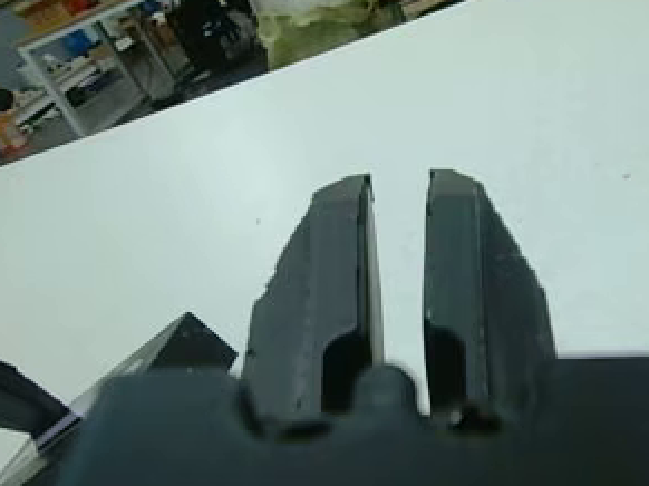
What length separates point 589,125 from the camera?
345 mm

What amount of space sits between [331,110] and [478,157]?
0.209 metres

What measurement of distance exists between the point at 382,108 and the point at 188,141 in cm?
23.1

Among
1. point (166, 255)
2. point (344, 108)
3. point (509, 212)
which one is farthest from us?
point (344, 108)

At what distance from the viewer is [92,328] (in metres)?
0.419

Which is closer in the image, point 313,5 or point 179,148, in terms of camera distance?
point 179,148

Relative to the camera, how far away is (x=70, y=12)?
3745 millimetres

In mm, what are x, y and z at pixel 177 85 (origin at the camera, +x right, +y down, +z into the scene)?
(-859, -930, 4000)

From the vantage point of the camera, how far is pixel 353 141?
1.556ft

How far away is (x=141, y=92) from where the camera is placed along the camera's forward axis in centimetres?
404.4

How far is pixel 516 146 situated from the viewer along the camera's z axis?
36.5cm

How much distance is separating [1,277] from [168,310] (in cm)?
24.2

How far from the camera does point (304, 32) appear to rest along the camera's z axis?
8.026 ft

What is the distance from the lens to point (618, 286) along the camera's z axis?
0.788 ft

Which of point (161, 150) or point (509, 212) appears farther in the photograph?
point (161, 150)

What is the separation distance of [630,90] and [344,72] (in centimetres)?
32.4

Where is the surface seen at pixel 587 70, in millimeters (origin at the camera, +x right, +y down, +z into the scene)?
(166, -110, 400)

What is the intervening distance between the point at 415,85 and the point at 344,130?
0.070 metres

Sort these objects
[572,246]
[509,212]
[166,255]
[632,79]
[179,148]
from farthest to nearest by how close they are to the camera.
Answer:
1. [179,148]
2. [166,255]
3. [632,79]
4. [509,212]
5. [572,246]

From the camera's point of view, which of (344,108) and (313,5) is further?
(313,5)

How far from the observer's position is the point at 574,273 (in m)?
0.258

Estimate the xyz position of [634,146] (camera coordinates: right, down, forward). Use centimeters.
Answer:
(15.3, -4.8, 31.0)

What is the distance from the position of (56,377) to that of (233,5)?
12.329 ft
